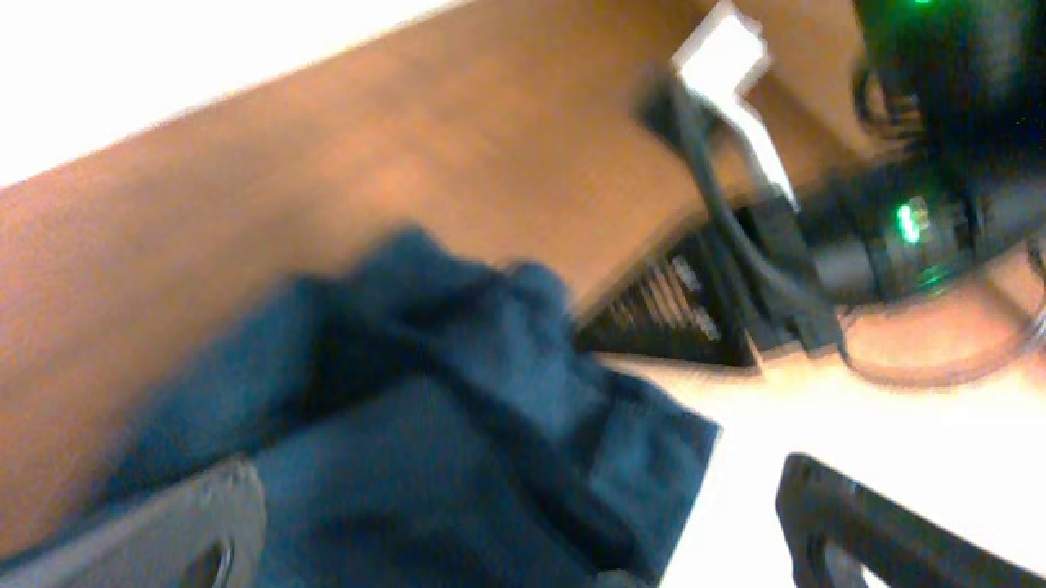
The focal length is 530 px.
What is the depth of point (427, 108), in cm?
44.1
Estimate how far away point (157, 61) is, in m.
0.320
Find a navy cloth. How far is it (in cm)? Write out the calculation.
Location: (474, 463)
Edge pixels: (149, 408), (682, 408)
Size in the image = 682 - 149 = 533 px
Actual size ≈ 34.3 cm
Depth = focal length · actual size / size in the image = 530 · 34.3 / 533 = 34.1 cm
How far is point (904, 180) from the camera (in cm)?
20.1
